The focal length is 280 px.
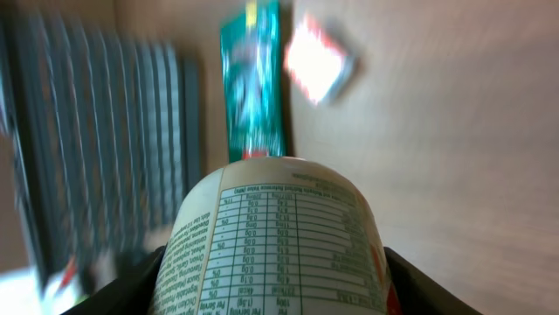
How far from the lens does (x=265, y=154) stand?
1.313 feet

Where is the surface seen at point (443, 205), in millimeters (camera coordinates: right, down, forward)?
(153, 44, 258)

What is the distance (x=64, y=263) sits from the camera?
404 millimetres

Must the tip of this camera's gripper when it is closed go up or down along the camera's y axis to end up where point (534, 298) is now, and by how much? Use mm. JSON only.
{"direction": "down", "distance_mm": 76}

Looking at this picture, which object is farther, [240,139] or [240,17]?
[240,139]

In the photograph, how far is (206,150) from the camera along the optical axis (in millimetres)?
545

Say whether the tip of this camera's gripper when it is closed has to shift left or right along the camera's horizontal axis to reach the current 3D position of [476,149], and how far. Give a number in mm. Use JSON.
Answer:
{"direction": "right", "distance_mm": 167}

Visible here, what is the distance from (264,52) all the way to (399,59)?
0.171m

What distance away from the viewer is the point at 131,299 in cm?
6.5

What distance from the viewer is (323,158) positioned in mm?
348

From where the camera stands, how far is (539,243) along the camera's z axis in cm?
21.4

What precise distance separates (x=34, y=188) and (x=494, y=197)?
0.508m

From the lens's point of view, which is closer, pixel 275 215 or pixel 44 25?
pixel 275 215

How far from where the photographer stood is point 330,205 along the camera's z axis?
0.076m

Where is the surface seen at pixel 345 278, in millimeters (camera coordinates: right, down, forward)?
(15, 27, 63)

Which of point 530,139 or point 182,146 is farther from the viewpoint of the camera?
point 182,146

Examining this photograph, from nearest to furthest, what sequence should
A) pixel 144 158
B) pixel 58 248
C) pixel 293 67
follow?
1. pixel 293 67
2. pixel 58 248
3. pixel 144 158

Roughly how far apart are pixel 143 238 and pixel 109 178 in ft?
0.424

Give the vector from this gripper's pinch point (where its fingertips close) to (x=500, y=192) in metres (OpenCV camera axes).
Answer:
(0.181, -0.006, 0.131)

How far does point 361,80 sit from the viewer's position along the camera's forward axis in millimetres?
300

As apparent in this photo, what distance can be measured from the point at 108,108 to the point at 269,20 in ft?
0.884

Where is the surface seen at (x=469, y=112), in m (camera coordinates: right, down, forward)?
(0.161, -0.037, 0.235)

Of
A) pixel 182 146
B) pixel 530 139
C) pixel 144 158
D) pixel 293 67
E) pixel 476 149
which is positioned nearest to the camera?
pixel 530 139

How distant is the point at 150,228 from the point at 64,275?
0.135 m

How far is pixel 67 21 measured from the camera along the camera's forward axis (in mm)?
383

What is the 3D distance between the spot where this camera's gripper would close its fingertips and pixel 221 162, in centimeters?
42.9
